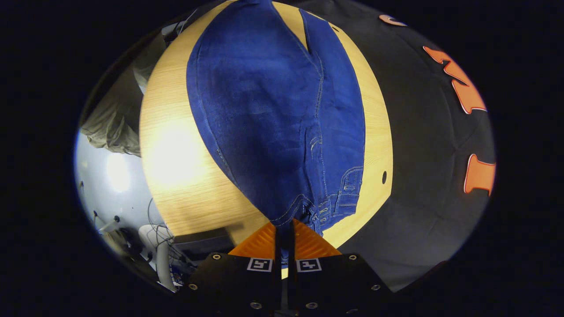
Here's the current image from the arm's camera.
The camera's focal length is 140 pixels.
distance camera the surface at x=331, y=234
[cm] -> 26.1 cm
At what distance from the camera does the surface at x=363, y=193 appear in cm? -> 32.5 cm
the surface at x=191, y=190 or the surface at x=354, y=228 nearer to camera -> The surface at x=191, y=190
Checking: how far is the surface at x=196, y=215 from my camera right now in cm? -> 11.0 cm
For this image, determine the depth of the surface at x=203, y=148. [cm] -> 11.3 cm
